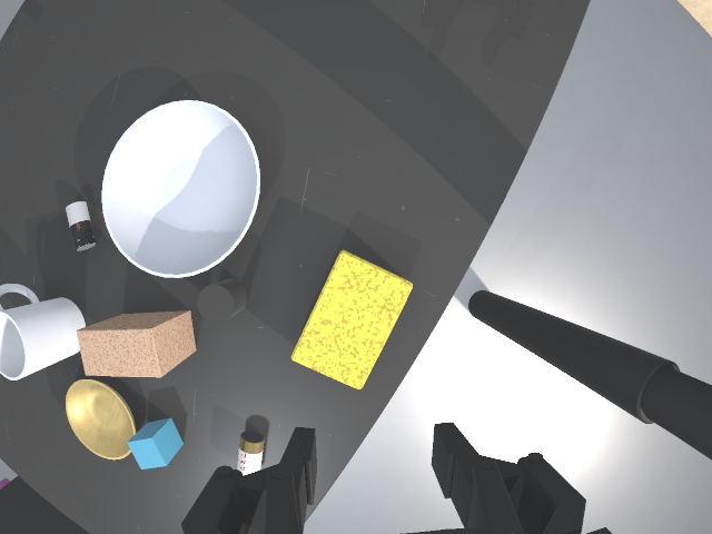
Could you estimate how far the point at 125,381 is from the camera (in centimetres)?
37.3

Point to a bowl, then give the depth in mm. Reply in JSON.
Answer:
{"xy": [180, 188], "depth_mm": 357}

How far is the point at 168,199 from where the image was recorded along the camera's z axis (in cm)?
35.7

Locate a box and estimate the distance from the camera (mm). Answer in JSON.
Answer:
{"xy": [137, 344], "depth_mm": 284}

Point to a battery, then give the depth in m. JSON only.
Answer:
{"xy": [250, 452], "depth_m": 0.356}

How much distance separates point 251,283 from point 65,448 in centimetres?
37.8

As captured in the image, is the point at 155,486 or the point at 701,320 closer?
the point at 155,486

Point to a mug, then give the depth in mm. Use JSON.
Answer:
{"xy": [36, 329], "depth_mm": 284}

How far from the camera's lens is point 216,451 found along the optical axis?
0.381 m

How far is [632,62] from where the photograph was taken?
107.3 cm

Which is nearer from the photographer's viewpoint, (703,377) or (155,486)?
(155,486)

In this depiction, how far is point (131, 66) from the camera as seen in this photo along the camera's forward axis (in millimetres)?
348

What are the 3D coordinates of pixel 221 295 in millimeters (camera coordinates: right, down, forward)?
(-116, 25, 318)

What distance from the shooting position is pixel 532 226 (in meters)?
1.106

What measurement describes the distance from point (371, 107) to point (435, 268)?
0.173 m

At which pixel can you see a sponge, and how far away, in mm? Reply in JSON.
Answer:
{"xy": [352, 319], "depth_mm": 333}

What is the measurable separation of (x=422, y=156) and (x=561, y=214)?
95.2 cm

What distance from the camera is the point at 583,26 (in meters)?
1.060

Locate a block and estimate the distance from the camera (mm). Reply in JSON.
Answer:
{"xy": [156, 444], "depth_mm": 329}

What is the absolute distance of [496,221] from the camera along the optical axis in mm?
1102

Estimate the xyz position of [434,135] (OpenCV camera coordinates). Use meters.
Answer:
(0.079, -0.132, 0.364)

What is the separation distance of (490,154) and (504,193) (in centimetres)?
4.3
